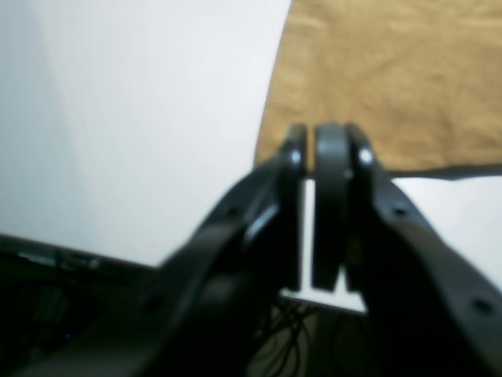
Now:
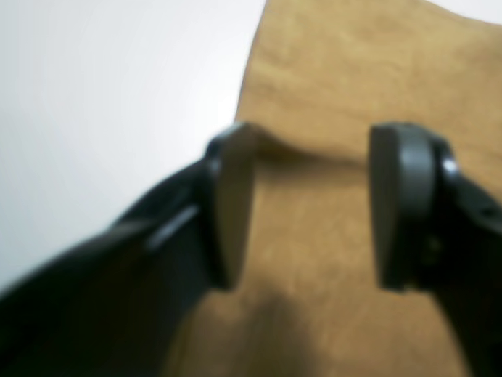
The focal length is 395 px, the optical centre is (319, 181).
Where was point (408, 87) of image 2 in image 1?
out of view
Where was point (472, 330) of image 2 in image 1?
on the gripper
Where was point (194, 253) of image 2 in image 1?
on the gripper
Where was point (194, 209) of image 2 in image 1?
on the gripper
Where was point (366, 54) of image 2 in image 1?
out of view
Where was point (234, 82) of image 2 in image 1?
out of view
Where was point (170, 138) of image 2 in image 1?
out of view
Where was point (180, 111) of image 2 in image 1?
out of view
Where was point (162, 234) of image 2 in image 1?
on the gripper
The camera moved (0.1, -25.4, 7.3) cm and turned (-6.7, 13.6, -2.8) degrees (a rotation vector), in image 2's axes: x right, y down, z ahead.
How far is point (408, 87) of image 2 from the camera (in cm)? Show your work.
Same point in image 1: out of view, so can't triangulate
Depth ~ 24.5 cm
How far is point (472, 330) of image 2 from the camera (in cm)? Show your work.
Same point in image 1: it moves with the camera, so can't triangulate
Depth ~ 8.2 cm
